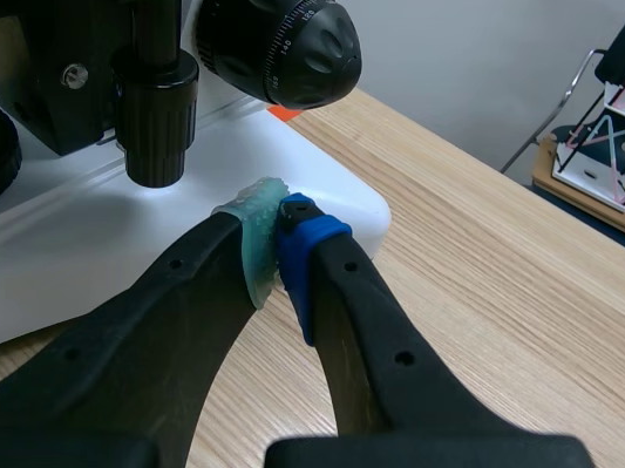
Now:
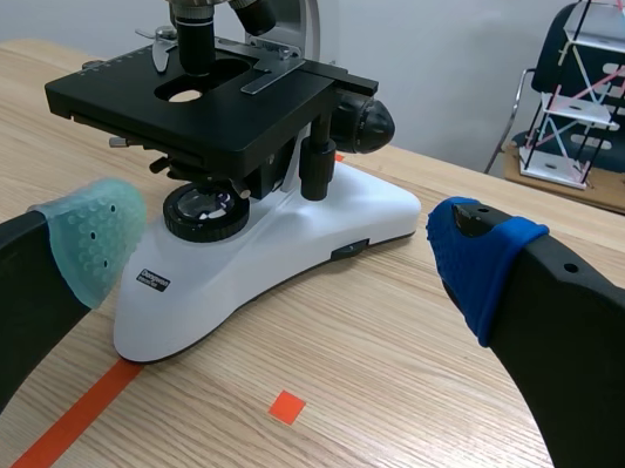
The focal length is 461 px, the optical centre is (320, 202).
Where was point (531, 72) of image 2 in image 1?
[600, 54]
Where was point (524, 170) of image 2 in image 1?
[558, 173]
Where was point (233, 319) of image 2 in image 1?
out of view
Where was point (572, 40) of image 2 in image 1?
out of view
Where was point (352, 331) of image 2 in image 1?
hidden
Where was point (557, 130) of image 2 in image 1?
[613, 133]
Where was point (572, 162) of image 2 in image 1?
[618, 176]
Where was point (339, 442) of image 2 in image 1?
out of view
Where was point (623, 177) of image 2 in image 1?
out of view
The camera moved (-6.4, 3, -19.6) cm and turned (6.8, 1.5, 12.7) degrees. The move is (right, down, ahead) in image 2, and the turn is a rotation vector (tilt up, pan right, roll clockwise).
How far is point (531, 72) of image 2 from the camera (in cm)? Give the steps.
Match in image 1: (600, 54)
Lens distortion: small
Corrected for the turn = (600, 54) rotated by (-6.8, -1.5, -12.7) degrees = (543, 61)
Parallax in x = 543 − 531 = 12 px
Pixels from centre = 543 − 320 = 223 px
Depth = (focal length × move right − pixels from centre × move ahead) / parallax = (461 × (-6.4) − 223 × (-19.6)) / 12 = (-2950.4 − (-4370.8)) / 12 = 1420.4 / 12 = 118.4 cm
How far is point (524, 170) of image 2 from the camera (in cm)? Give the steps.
Match in image 1: (558, 173)
Lens distortion: small
Corrected for the turn = (558, 173) rotated by (-6.8, -1.5, -12.7) degrees = (535, 178)
Parallax in x = 535 − 524 = 11 px
Pixels from centre = 535 − 320 = 215 px
Depth = (focal length × move right − pixels from centre × move ahead) / parallax = (461 × (-6.4) − 215 × (-19.6)) / 11 = (-2950.4 − (-4214)) / 11 = 1263.6 / 11 = 114.9 cm
